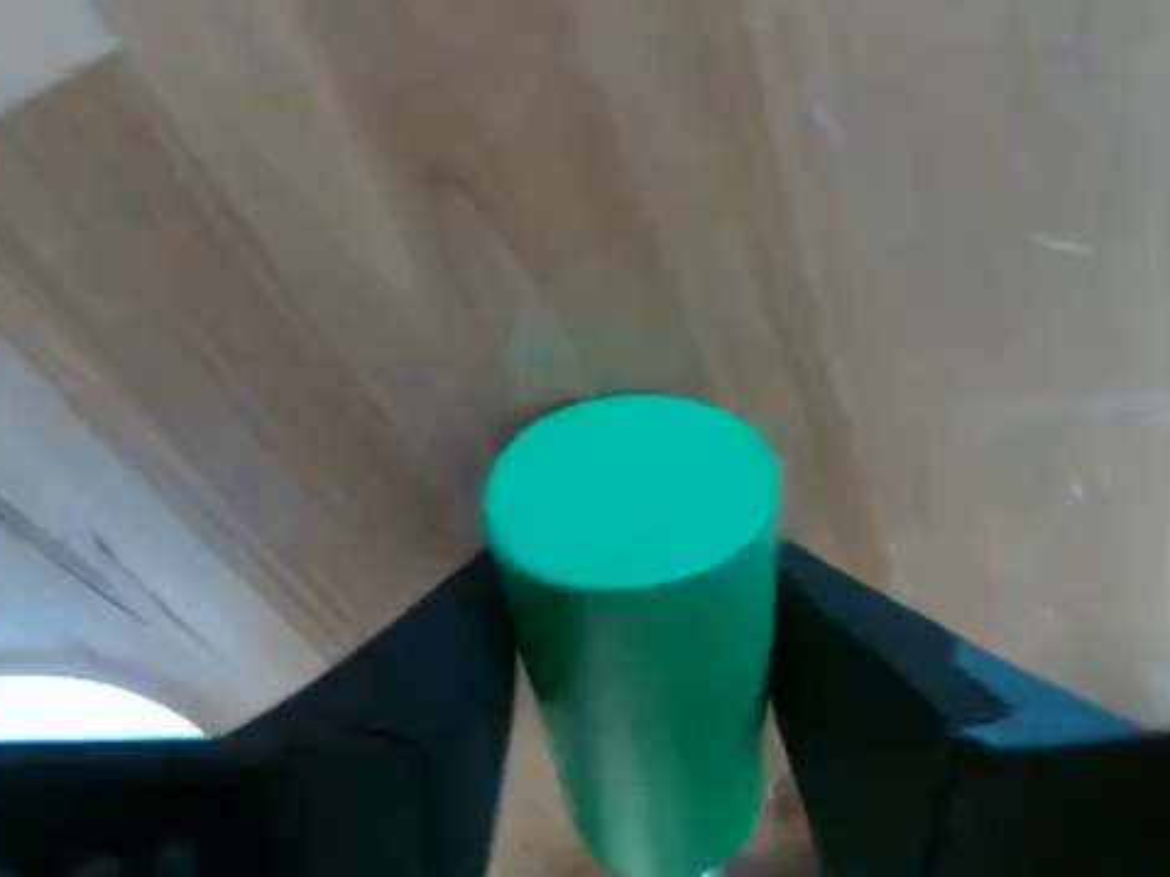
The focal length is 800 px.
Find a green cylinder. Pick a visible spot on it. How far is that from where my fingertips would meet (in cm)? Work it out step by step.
Where the fingertips would meet: at (646, 572), depth ≈ 10.9 cm
Green cylinder: at (632, 584), depth ≈ 7.5 cm
Ahead = object depth - fingertip depth = 7.5 - 10.9 = -3.4 cm
Right of the fingertips ≈ -0.5 cm
Down from the fingertips ≈ -0.5 cm
Distance = √(ahead² + right² + down²) = √((-3.4)² + (-0.5)² + (-0.5)²) = 3.5 cm
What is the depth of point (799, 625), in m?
0.09
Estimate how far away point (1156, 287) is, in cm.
8.6
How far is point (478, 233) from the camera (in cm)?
7.8
